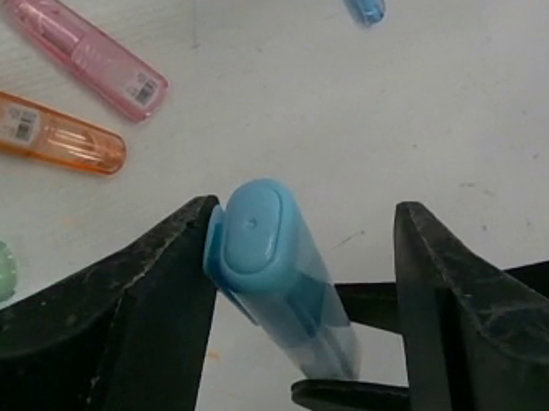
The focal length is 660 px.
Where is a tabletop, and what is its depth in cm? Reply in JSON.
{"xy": [441, 69], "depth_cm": 46.7}
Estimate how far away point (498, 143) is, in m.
0.498
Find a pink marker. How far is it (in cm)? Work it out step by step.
Pixel: (84, 54)
Edges: (67, 69), (97, 29)
Size in pixels = sqrt((97 - 67)^2 + (69 - 29)^2) = 50 px
Real size ≈ 2.4 cm
Distance = focal length * real size / size in pixels = 660 * 2.4 / 50 = 31.7 cm
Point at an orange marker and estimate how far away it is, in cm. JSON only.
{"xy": [17, 123], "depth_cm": 28.8}
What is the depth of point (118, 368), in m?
0.082
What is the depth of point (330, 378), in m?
0.184
